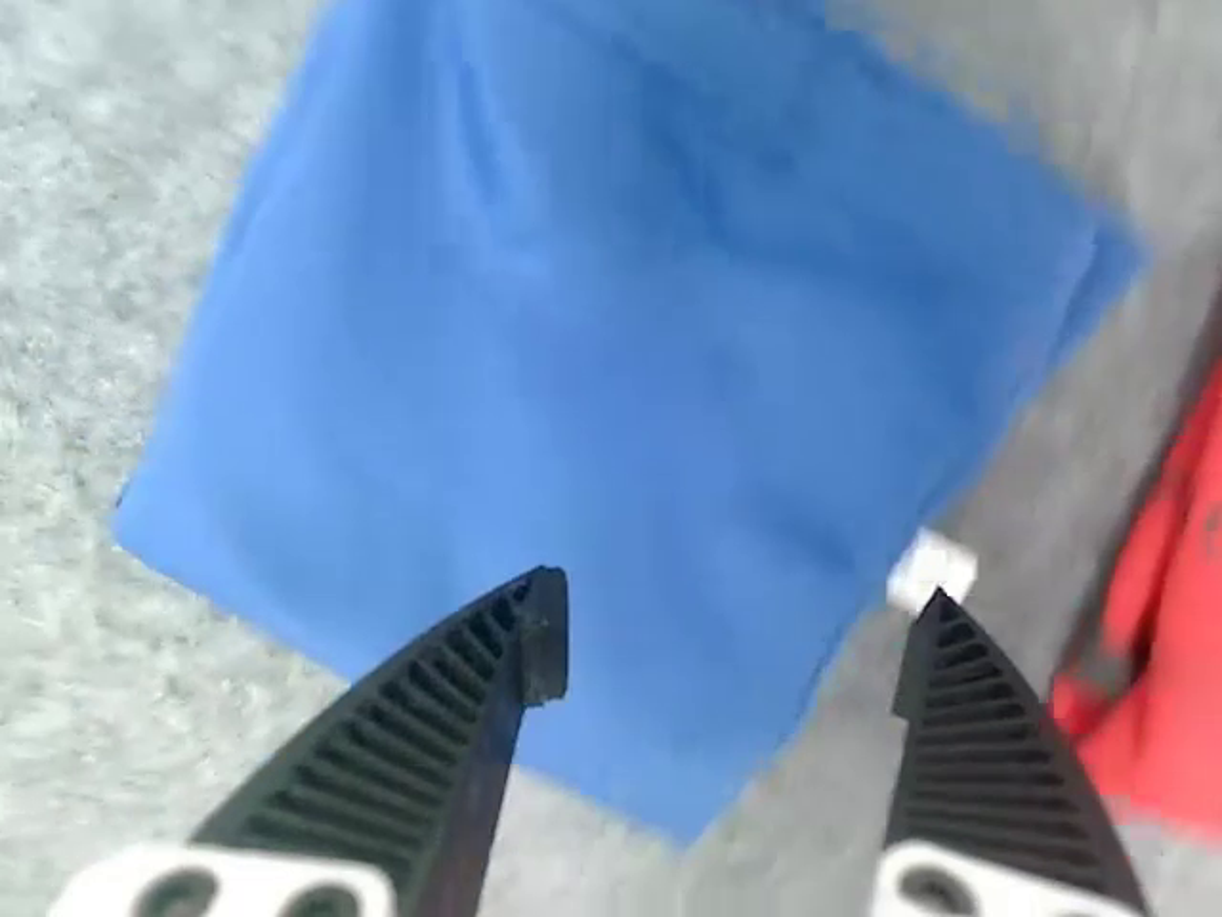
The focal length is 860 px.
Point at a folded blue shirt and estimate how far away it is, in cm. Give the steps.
Location: (631, 346)
Endpoints: (257, 155), (917, 528)
Span in the image = √((917 - 257)² + (528 - 155)²) = 758 px
Real span ≈ 16.4 cm
Distance from the camera = focal length · real span / span in the image = 860 · 16.4 / 758 = 18.6 cm
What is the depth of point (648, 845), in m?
0.220
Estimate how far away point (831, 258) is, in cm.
17.9
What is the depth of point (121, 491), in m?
0.204
